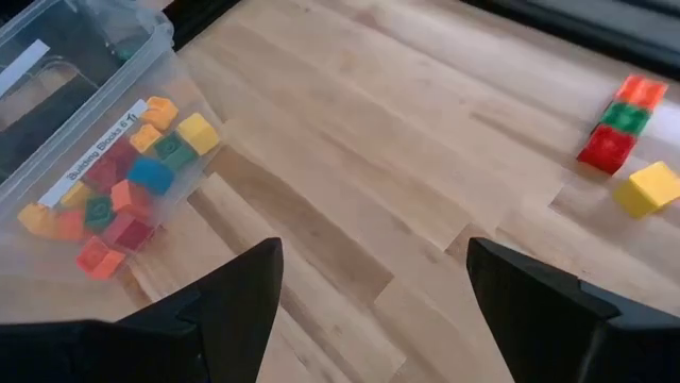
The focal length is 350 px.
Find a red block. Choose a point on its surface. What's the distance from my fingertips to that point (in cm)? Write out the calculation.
Where the fingertips would meet: at (379, 250), depth ≈ 10.9 cm
Red block: at (606, 152), depth ≈ 29.5 cm
Forward = object depth - fingertip depth = 29.5 - 10.9 = 18.6 cm
Right of the fingertips ≈ 21.4 cm
Down from the fingertips ≈ -5.2 cm
Straight-line distance = √(forward² + right² + down²) = √(18.6² + 21.4² + (-5.2)²) = 28.8 cm
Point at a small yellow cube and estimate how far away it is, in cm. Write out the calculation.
Location: (650, 189)
Opposite edges: (636, 171), (659, 208)
Apparent span = √((659 - 636)² + (208 - 171)²) = 44 px
Physical span ≈ 3.2 cm
Depth = focal length · physical span / apparent span = 350 · 3.2 / 44 = 25.5 cm
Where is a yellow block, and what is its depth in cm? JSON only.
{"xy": [74, 200], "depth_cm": 27.8}
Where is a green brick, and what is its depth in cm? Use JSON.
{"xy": [624, 117], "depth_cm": 30.4}
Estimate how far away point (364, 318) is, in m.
0.292
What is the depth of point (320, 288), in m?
0.311
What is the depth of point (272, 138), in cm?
39.9
